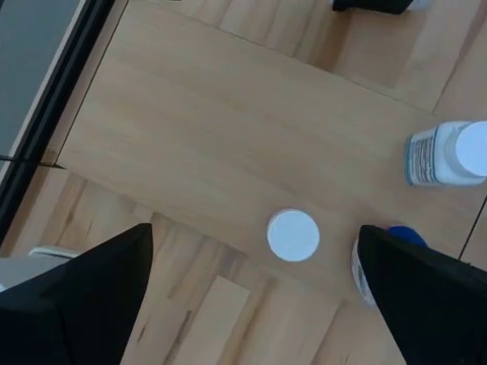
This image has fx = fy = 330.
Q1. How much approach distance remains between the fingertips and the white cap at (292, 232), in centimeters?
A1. The white cap at (292, 232): 12.0 cm.

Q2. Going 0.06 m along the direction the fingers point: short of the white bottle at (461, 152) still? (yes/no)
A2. Yes

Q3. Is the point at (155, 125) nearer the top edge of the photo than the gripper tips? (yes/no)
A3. Yes.

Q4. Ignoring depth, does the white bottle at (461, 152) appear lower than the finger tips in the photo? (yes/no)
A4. No.

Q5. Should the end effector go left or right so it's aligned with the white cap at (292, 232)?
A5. Hmm, right.

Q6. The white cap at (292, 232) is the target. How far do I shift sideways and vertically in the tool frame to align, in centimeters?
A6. The gripper should go 3.4 cm right and 6.0 cm down.

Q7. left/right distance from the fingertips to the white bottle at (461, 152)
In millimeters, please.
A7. 150 mm right or so.

